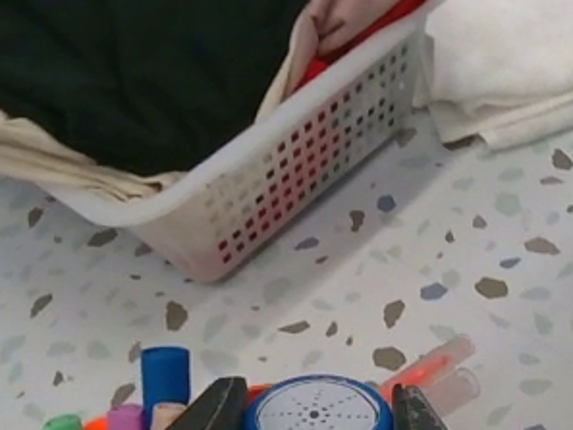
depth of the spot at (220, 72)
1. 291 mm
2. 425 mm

2

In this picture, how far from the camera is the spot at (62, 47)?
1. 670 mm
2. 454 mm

2

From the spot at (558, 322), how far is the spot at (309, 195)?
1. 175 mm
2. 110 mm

1

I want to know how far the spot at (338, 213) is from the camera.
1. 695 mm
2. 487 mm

2

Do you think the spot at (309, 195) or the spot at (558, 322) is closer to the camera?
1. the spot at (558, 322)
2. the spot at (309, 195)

1

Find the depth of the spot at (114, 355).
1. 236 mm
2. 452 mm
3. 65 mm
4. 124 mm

2

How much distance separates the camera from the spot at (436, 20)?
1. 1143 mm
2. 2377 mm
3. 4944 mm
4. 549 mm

4

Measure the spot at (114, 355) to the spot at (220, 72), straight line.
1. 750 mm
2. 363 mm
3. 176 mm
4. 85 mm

3

